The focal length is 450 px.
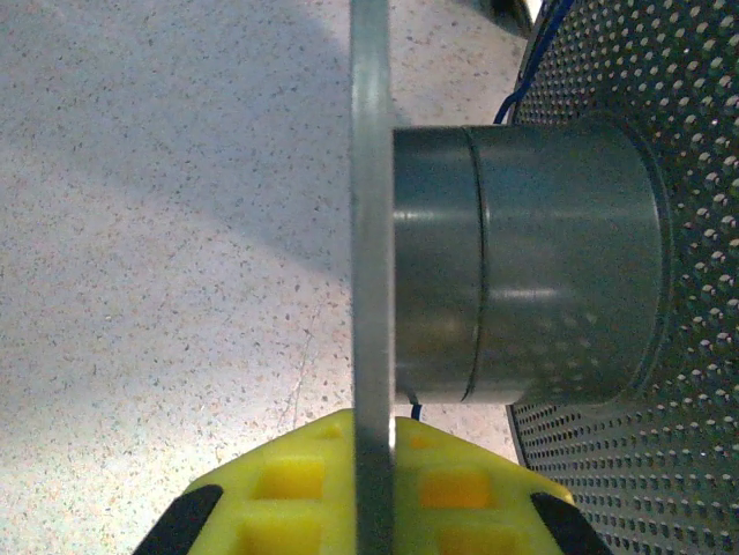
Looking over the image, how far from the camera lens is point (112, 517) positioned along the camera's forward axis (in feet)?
1.035

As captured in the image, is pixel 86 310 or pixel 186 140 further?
pixel 86 310

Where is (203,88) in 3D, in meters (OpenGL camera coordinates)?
(-0.114, 0.129, -0.306)

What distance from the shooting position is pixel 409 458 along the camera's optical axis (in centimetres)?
7.3

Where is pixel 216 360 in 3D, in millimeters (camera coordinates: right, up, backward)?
(-99, -54, -292)

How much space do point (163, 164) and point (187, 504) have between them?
302 millimetres

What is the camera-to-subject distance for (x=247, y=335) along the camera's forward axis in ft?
0.934

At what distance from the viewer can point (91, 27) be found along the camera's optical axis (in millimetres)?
346

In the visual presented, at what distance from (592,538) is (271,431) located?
9.66 inches

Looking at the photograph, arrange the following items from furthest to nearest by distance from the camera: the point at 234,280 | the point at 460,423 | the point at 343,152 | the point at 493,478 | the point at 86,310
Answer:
1. the point at 86,310
2. the point at 234,280
3. the point at 343,152
4. the point at 460,423
5. the point at 493,478

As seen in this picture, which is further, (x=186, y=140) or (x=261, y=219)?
(x=186, y=140)

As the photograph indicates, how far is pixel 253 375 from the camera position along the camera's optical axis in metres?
0.282

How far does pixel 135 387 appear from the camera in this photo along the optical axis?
31.4 centimetres

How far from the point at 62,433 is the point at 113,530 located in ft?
0.270

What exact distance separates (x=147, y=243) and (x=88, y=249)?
0.058 m

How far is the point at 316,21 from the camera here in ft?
0.913

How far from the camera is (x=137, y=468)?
310mm
